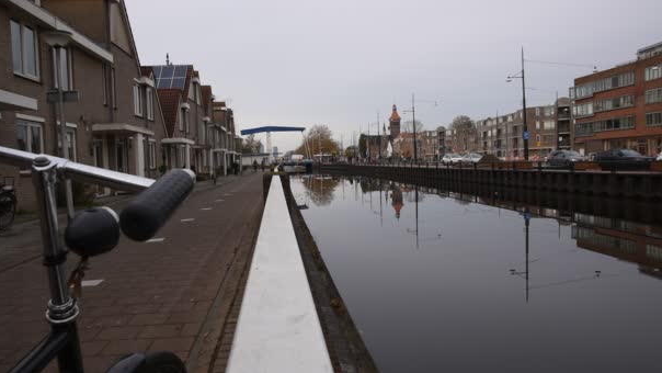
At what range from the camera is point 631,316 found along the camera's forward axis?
6728mm

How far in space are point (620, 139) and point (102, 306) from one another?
226 feet

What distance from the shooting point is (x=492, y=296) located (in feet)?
25.5

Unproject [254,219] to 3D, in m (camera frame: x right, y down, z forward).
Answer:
(-1.82, 0.80, 12.14)

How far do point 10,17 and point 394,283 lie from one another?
12908 millimetres

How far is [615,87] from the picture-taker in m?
62.6

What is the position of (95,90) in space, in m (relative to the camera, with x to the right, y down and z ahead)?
(-9.46, -3.86, 20.43)

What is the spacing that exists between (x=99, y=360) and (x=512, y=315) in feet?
17.2

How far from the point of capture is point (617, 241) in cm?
1252

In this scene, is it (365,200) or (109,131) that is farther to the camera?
(365,200)

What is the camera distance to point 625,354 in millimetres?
5460

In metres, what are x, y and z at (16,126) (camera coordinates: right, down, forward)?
(-8.82, -1.68, 14.25)

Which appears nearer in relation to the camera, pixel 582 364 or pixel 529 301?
pixel 582 364

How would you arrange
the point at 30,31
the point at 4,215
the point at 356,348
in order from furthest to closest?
the point at 30,31, the point at 4,215, the point at 356,348

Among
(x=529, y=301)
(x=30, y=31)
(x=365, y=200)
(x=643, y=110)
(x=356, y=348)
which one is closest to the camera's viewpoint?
(x=356, y=348)

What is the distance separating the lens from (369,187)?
4038cm

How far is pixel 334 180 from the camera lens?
53126mm

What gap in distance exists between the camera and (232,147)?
73.0 metres

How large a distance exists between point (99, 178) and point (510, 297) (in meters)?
7.33

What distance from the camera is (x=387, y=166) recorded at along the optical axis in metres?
62.1

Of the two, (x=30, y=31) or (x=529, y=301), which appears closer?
(x=529, y=301)

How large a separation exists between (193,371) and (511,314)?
16.4 feet

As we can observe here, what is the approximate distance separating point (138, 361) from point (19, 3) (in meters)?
15.5
